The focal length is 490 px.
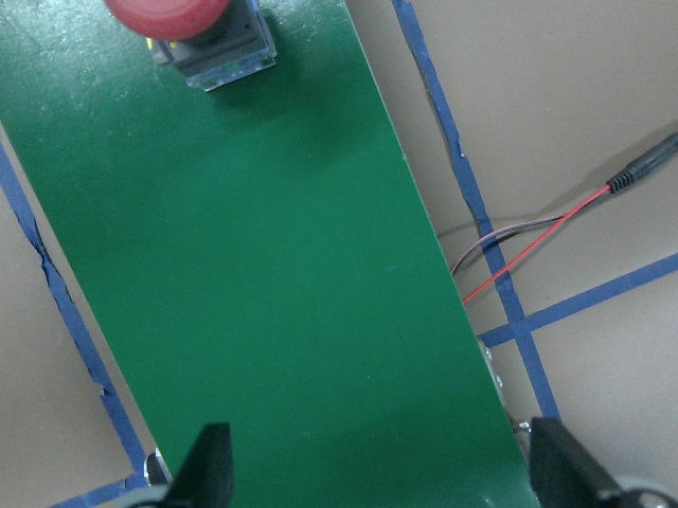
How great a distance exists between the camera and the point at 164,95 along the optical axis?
0.202 m

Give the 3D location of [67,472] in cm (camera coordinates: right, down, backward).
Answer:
(-16.3, 13.0, -29.2)

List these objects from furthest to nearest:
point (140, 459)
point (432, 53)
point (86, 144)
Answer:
1. point (140, 459)
2. point (432, 53)
3. point (86, 144)

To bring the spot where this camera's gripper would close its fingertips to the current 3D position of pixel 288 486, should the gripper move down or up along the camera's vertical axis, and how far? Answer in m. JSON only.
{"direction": "down", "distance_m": 0.046}

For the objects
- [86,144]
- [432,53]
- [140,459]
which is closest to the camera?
[86,144]

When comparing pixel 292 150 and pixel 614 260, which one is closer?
pixel 292 150

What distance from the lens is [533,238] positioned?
0.284m

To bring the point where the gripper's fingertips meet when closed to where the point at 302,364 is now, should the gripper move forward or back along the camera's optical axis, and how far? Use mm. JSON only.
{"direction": "forward", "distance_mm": 56}

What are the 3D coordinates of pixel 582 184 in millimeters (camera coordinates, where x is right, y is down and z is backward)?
(139, -41, -282)

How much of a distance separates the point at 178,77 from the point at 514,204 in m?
0.189

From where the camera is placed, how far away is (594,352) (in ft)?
0.958

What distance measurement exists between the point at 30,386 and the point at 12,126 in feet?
0.535

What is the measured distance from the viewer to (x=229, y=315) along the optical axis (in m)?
0.213

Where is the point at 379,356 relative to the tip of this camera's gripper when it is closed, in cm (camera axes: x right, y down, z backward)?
(0.5, -1.3, -5.6)

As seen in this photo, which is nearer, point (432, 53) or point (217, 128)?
point (217, 128)

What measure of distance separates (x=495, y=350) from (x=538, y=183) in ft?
0.329

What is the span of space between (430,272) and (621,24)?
0.190 metres

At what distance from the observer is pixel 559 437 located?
0.426 feet

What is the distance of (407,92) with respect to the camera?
0.898ft

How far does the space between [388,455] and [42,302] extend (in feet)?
0.692

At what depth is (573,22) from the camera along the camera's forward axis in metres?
0.272

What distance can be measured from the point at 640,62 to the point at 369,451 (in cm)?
25.7

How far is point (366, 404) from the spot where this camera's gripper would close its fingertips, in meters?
0.059

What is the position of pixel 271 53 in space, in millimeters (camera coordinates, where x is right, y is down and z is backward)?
(-25, -75, -181)

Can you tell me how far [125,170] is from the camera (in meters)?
0.204

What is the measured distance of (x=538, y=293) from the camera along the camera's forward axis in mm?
287

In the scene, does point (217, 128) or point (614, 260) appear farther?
point (614, 260)
